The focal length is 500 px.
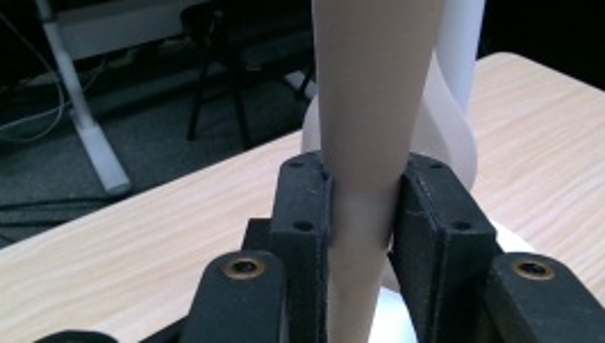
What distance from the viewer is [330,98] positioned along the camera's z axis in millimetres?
86

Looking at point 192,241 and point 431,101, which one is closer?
point 431,101

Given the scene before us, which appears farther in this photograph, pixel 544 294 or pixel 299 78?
pixel 299 78

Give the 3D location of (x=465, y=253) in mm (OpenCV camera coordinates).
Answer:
(27, 13, 79)

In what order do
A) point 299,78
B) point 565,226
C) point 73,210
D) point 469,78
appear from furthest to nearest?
point 299,78 > point 73,210 > point 565,226 > point 469,78

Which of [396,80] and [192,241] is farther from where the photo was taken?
[192,241]

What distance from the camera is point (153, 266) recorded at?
38.9 cm

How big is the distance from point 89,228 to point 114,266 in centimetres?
5.6

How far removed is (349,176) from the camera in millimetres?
95

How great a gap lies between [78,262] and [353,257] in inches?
13.79

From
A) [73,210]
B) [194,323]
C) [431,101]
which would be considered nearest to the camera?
[194,323]

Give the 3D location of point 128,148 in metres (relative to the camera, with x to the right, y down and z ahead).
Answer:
(-0.555, -0.071, 1.616)

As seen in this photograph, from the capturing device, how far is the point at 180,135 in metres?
1.668

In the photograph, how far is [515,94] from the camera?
58.1 centimetres

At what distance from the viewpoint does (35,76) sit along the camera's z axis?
6.127 ft

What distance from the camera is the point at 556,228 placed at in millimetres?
406

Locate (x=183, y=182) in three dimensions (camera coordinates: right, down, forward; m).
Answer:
(-0.111, 0.011, 0.471)

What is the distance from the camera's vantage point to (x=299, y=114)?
5.708ft

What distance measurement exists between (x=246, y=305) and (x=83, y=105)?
66.84 inches

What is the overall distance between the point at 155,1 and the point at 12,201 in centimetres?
73.4

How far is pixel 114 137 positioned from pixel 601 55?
147.9 cm

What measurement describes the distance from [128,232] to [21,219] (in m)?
1.138

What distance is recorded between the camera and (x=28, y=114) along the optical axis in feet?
5.877
